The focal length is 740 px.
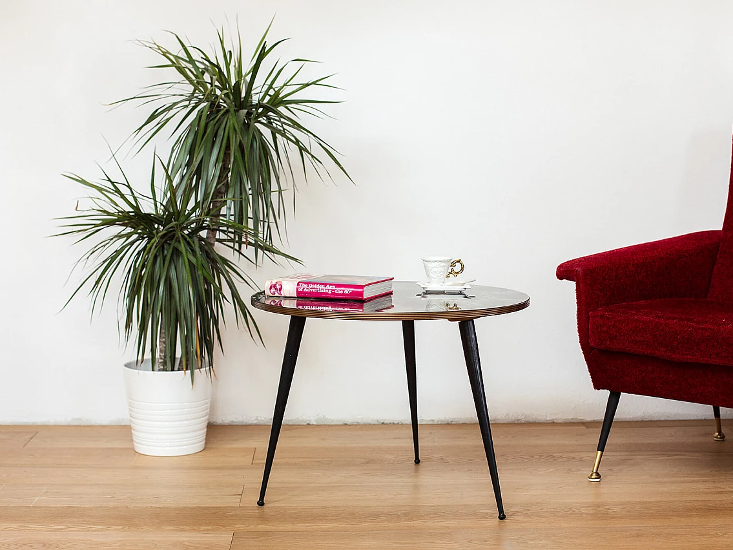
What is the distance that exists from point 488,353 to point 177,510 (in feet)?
4.35

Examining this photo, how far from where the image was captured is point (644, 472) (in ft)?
7.09

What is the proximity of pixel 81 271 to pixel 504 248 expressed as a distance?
156cm

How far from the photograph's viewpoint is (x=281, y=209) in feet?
8.92

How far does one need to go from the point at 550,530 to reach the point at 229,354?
4.60 feet

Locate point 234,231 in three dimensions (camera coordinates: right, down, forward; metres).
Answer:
(-0.43, -0.14, 2.42)

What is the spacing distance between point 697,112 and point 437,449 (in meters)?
1.59

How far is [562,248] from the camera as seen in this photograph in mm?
2776

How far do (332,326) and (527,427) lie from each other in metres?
0.81

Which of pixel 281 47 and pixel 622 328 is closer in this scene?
pixel 622 328

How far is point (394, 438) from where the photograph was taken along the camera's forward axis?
255cm

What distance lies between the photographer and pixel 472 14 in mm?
2695

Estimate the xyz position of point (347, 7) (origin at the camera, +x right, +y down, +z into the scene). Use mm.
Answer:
(-70, -971, 2686)

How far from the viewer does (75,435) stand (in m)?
2.58

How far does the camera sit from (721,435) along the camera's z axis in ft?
8.19

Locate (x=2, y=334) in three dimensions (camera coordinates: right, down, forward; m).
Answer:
(-1.32, 0.21, 2.70)

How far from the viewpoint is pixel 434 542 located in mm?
1710

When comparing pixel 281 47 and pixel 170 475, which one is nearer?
pixel 170 475

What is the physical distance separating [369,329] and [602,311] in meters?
0.99

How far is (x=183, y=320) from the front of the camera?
88.2 inches

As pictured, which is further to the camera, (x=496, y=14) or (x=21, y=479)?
(x=496, y=14)
